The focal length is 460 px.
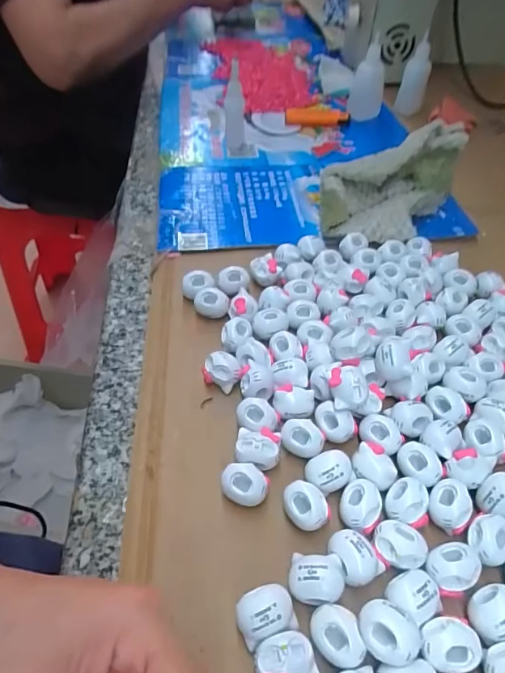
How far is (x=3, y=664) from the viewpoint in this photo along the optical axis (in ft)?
0.495

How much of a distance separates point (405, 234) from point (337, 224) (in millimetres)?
59

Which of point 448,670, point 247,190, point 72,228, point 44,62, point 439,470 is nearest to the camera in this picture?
point 448,670

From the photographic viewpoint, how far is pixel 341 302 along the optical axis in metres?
0.337

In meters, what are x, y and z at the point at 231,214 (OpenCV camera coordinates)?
(-0.020, -0.116, 0.440)

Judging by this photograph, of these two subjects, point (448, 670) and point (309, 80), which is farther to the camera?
point (309, 80)

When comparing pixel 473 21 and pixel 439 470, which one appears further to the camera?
pixel 473 21

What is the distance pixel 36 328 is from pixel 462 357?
101.3 centimetres

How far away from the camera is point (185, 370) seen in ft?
1.062

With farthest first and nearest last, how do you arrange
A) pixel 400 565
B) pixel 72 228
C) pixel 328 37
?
pixel 72 228 > pixel 328 37 > pixel 400 565

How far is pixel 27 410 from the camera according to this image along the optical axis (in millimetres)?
1038

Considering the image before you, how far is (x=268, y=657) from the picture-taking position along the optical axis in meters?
0.198

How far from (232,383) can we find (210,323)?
68mm

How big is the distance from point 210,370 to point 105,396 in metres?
0.075

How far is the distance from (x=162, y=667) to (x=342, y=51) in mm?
792

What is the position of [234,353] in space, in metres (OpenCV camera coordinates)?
(-0.012, 0.012, 0.314)

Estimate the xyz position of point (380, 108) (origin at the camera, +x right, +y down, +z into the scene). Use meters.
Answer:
(0.162, -0.289, 0.588)

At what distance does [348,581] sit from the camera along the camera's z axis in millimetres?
223

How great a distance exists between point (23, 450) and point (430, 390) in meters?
0.938

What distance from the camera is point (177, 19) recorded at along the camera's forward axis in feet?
2.297

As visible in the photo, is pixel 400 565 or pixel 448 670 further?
pixel 400 565

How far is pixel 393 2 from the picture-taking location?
1.932 feet

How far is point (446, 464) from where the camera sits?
262mm
